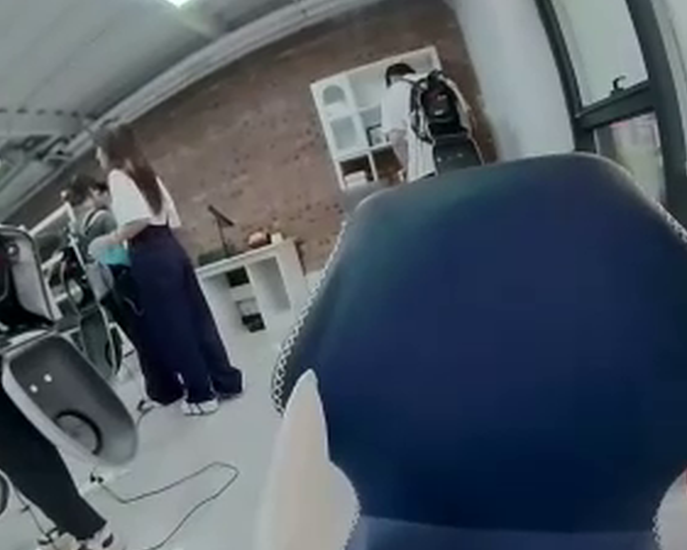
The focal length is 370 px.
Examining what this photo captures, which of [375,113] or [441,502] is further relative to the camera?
[375,113]

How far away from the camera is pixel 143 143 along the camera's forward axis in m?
3.86

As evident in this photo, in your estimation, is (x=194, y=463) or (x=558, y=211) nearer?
(x=558, y=211)

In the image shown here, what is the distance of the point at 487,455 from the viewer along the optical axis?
0.35 metres

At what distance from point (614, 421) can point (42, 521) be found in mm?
2082

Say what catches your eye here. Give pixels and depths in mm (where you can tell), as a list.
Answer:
- chair [529,367]: 327 mm
- cushion [299,468]

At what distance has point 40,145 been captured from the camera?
3.62 metres

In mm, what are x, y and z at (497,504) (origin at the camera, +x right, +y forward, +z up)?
(186, 360, -244)

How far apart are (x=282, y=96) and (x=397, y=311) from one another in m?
3.68

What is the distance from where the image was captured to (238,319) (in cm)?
377.1

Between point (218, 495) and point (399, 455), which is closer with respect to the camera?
point (399, 455)

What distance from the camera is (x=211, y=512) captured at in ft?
3.57

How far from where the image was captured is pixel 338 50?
11.113 feet

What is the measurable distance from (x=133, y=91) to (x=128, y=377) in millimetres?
3137

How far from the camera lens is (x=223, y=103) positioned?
3652 millimetres

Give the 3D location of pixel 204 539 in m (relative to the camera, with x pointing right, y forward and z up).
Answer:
(-0.443, 0.951, -0.856)

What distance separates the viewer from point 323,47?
340.0 cm

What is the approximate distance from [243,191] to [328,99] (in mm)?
1246
